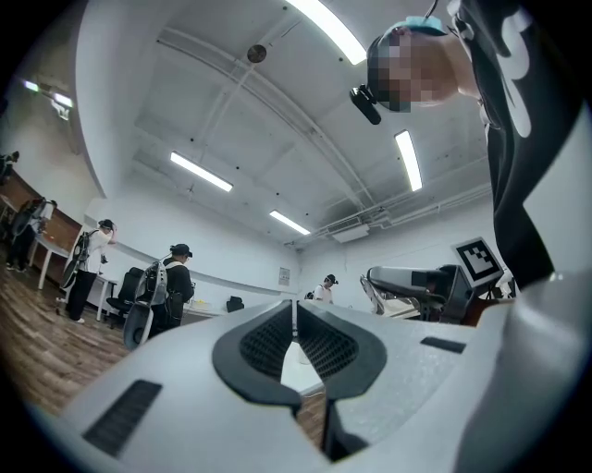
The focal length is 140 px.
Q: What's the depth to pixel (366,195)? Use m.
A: 3.014 metres
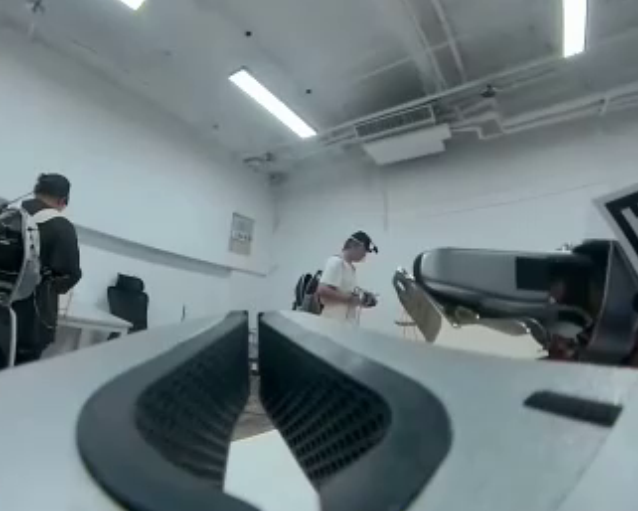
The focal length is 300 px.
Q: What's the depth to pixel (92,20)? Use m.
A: 1.609 metres
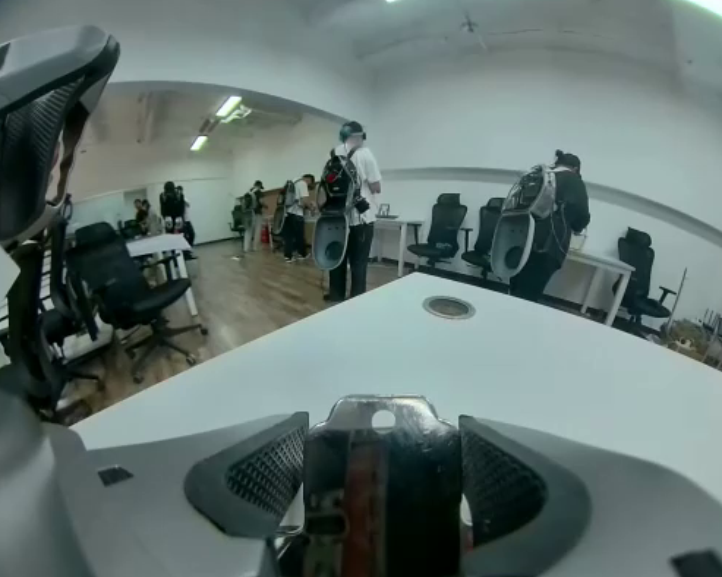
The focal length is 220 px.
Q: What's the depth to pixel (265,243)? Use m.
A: 5.045 metres
